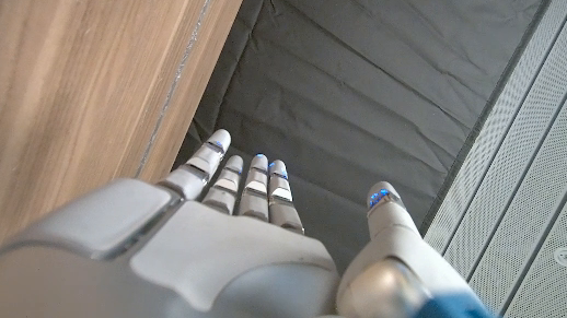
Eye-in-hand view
the spot at <327, 156> depth from viewpoint	733 millimetres
depth at the spot at <326, 42>	681 millimetres
range to the spot at <512, 89>	1412 millimetres
the spot at <176, 11>/the spot at <135, 0> farther from lens	the spot at <176, 11>
the spot at <105, 12> depth	191 millimetres
